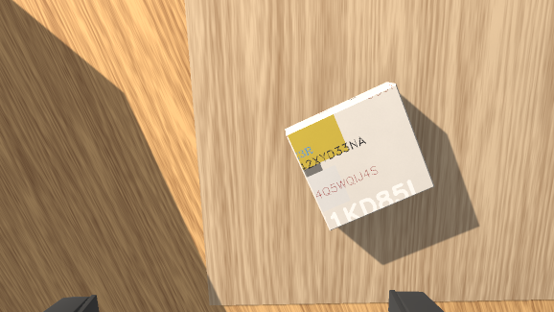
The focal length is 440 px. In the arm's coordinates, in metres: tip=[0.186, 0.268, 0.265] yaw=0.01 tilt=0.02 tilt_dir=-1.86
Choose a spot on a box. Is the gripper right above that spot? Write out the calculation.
Box: pixel (360, 156)
Where the gripper would land: (268, 147)
Offset right in the picture ≈ 0.059 m
Offset up in the picture ≈ -0.002 m
Picture right, in the arm's axes = (cos(yaw), sin(yaw)) = (cos(0.01), sin(0.01)) = (1.000, 0.010)
Picture up, in the arm's axes = (-sin(yaw), cos(yaw)) = (-0.010, 1.000)
Move = offset right × picture right + offset up × picture up = 0.059 × (1.000, 0.010) + (-0.002) × (-0.010, 1.000) = (0.059, -0.001) m
Target = tip + move = (0.186, 0.268) + (0.059, -0.001) = (0.245, 0.267) m
Distance to move = √(0.059² + (-0.001)²) = 0.059 m
Lined up (within 0.02 m)? 0.059 ≥ 0.02, so no
